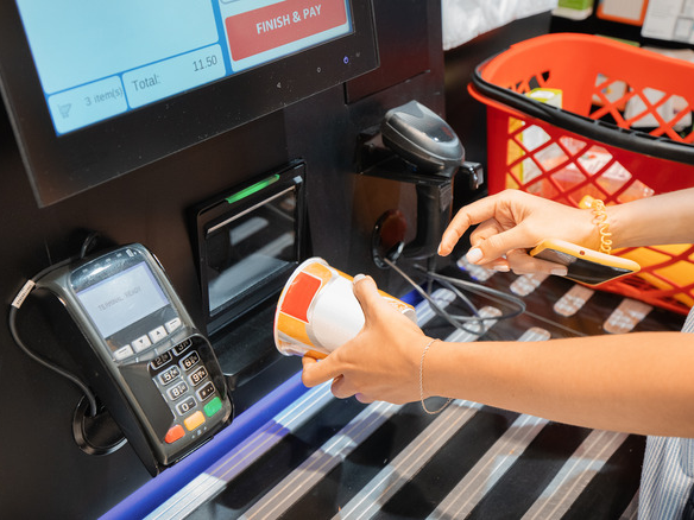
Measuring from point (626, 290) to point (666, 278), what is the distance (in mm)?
61

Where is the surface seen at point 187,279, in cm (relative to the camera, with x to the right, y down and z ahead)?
(-17, 2, 74)

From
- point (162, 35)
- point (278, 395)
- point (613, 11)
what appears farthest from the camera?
point (613, 11)

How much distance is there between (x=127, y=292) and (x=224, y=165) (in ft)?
0.59

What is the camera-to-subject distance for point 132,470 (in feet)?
2.50

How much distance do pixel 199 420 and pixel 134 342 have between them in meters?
0.10

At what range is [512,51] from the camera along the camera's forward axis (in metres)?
1.10

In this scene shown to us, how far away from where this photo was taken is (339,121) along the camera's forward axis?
0.85 m

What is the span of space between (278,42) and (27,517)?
1.71 ft

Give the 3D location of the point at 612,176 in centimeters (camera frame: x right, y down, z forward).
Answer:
(45, -14, 120)

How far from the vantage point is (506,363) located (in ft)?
1.83

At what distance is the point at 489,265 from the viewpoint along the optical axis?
85cm

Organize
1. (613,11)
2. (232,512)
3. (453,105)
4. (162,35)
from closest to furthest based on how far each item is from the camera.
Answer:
(162,35) < (232,512) < (453,105) < (613,11)

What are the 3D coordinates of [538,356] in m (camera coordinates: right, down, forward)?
(0.15, 0.07, 0.55)

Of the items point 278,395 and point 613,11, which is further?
point 613,11

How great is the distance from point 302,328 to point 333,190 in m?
0.24

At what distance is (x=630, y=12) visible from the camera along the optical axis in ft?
4.36

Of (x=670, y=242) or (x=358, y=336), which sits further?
(x=670, y=242)

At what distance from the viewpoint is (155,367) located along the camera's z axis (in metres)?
0.62

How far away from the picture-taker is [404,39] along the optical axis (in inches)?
35.6

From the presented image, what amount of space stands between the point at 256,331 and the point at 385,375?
0.25 m

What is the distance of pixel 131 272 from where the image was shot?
2.05ft

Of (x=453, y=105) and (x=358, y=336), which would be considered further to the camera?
(x=453, y=105)
